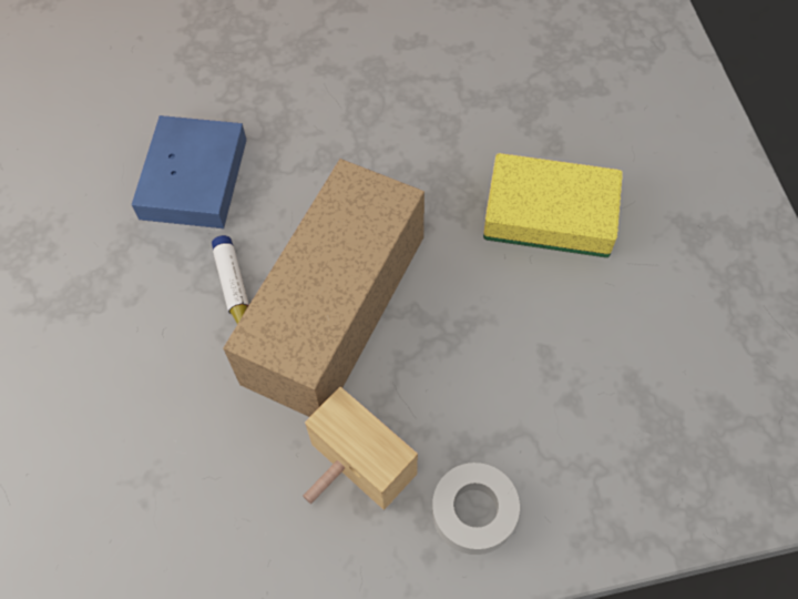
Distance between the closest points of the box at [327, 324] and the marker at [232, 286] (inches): 0.5in
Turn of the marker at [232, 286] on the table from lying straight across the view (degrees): 73 deg
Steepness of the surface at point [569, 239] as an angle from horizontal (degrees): 89 deg
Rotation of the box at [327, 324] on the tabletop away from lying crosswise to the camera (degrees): 64 deg
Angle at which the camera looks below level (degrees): 63 deg
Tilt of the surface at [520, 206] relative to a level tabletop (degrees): 0 deg
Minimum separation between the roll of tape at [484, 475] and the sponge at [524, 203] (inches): 7.7in
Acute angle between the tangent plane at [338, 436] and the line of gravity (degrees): 90 deg
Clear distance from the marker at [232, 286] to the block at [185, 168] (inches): 0.6in
